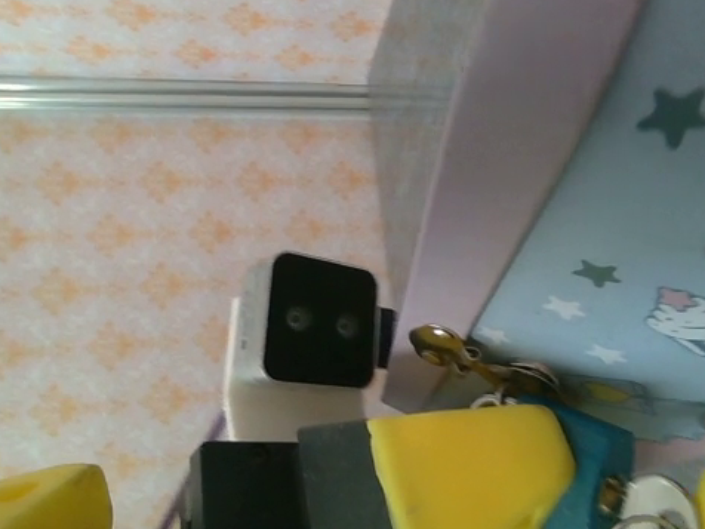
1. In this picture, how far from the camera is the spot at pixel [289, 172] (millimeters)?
~820 mm.
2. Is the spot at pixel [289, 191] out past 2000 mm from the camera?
No.
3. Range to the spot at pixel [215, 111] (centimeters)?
~81.8 cm.
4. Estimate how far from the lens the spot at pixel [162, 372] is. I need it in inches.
~28.7 in.
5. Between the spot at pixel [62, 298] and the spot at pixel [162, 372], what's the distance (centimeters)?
~15.1 cm.
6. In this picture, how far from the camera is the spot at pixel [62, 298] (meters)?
~0.733 m.
